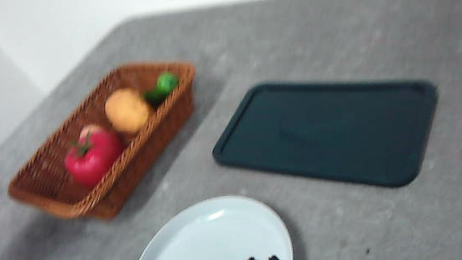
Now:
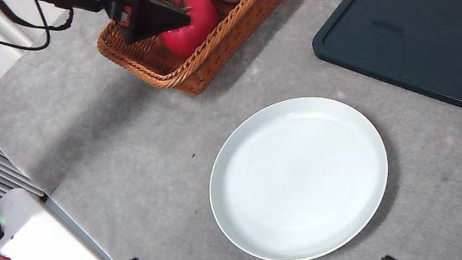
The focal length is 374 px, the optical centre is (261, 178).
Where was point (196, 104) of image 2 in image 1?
[112, 227]
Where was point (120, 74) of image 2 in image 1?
[34, 215]
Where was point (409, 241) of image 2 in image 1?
out of view
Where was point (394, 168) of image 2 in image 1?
[299, 245]
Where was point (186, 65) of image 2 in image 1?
[94, 192]
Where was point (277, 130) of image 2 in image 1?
[191, 234]
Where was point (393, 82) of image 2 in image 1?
[284, 172]
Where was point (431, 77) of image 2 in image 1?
[313, 163]
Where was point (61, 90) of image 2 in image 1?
out of view
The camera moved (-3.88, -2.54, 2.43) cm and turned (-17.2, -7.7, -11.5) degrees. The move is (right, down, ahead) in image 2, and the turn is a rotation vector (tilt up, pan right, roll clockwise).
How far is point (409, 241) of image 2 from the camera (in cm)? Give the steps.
Same point in image 1: out of view, so can't triangulate
Depth by eye ≈ 33.1 cm
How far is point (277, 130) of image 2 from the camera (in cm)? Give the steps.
Same point in image 1: (191, 234)
Lens distortion: small
Without the rotation = (191, 234) rotated by (17.2, 7.7, 11.5) degrees = (244, 112)
Disparity in x = 244 - 277 = -33 px
Pixels from centre = 244 - 261 = -17 px
Depth = (focal length × move right - pixels from centre × move ahead) / disparity = (374 × (-3.88) - (-17) × 2.43) / (-33) = (-1451.12 - (-41.31)) / (-33) = -1409.81 / (-33) = 42.7 cm
